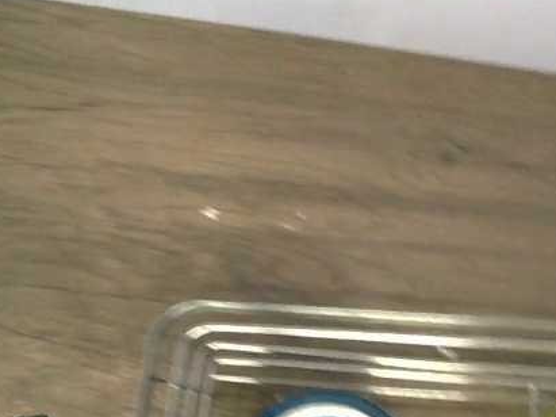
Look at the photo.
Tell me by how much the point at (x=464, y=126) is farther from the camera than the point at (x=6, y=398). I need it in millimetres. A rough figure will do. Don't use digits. Eighty-two millimetres.
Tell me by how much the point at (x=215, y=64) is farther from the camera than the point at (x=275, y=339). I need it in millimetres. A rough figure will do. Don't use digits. Eighty-six millimetres.
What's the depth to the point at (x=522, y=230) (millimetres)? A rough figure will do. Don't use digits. Three hundred seventy-two millimetres.
